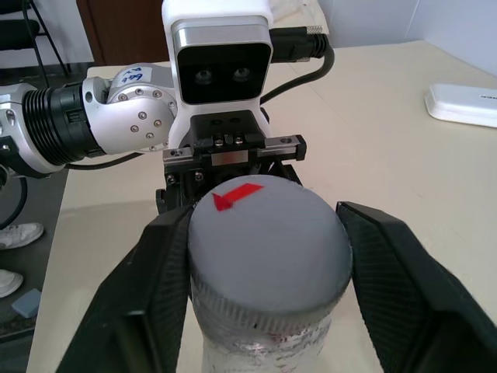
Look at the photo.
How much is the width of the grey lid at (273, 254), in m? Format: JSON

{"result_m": 0.045}

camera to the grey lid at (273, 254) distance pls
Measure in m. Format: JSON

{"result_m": 0.081}

